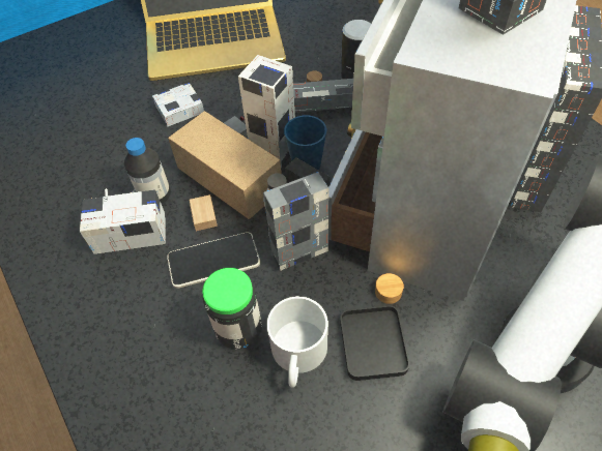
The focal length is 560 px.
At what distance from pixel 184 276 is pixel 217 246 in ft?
0.254

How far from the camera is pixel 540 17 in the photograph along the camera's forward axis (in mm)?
636

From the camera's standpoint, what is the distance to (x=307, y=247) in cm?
93.9

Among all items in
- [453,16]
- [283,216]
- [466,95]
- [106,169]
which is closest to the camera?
[466,95]

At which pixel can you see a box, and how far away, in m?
(267, 103), 0.967 m

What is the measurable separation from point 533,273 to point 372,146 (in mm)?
362

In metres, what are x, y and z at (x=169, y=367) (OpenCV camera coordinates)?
(-0.203, 0.220, 0.865)

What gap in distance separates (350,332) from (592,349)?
342 mm

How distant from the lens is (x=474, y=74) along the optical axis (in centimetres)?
58.3

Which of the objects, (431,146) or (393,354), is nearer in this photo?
(431,146)

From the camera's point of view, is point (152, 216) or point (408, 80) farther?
point (152, 216)

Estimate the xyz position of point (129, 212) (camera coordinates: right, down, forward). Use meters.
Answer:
(-0.291, -0.022, 0.951)

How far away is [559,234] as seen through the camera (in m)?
0.983

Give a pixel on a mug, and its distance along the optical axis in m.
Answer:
(297, 332), 0.887 m

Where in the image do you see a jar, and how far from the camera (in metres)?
(232, 307), 0.773 metres

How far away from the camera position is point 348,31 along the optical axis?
1137 mm

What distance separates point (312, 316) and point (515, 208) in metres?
0.437

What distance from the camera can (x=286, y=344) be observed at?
0.875 meters

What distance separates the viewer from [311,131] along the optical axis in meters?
1.063

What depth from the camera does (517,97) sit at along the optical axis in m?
0.574

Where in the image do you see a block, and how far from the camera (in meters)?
(202,212), 1.008 meters
